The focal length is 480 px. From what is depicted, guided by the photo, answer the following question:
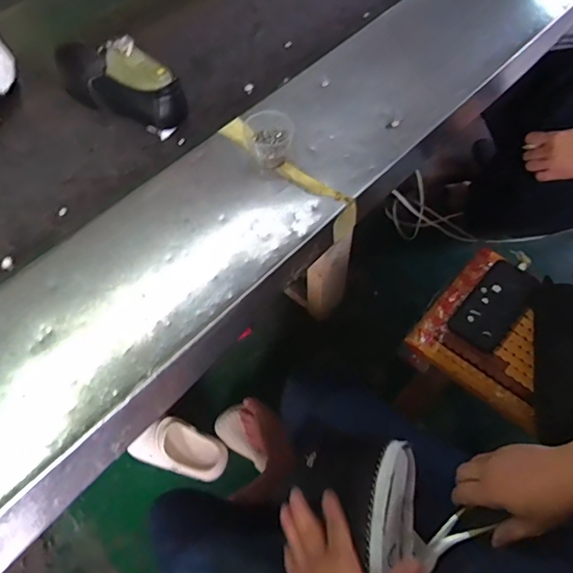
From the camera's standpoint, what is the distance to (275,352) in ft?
4.366

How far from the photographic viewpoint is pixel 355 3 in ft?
2.963

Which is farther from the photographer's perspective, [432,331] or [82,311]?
[432,331]

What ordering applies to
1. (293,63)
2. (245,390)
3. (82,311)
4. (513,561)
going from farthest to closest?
1. (245,390)
2. (293,63)
3. (82,311)
4. (513,561)

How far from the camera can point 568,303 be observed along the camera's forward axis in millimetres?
755

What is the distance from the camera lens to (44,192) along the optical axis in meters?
0.695

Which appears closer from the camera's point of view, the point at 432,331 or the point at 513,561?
the point at 513,561

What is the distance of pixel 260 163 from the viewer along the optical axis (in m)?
0.627

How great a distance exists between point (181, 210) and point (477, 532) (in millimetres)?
511

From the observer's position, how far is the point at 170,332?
0.527 metres

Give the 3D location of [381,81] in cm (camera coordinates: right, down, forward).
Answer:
(14.7, -31.7, 73.7)

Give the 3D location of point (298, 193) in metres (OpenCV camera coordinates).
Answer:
(0.015, -0.119, 0.612)

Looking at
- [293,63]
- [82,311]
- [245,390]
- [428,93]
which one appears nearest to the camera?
[82,311]

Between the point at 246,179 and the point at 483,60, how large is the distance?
0.432 metres

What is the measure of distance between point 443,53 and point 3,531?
2.754 feet

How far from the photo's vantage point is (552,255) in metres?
1.427

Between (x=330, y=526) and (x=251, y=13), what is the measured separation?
2.867 ft

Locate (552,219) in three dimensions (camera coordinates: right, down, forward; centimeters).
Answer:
(56.0, -14.1, 100.8)

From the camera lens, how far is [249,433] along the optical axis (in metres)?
1.074

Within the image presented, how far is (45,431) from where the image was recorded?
481 millimetres

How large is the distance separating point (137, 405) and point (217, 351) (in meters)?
0.769

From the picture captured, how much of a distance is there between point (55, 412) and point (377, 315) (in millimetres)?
980

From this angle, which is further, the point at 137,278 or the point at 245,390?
the point at 245,390
